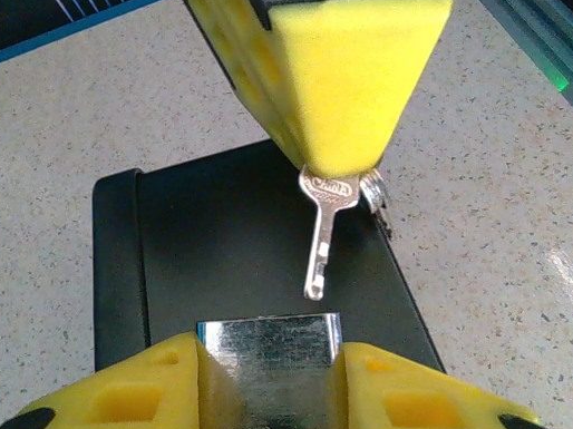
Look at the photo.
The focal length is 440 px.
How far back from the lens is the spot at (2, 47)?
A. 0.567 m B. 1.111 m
A
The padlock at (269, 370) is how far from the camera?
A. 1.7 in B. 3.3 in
B
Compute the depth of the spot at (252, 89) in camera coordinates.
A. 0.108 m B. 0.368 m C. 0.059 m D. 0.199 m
A
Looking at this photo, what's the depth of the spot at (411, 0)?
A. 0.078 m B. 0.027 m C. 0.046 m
A
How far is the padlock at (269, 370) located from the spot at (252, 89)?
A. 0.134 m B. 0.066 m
B
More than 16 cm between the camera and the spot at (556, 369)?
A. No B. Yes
B
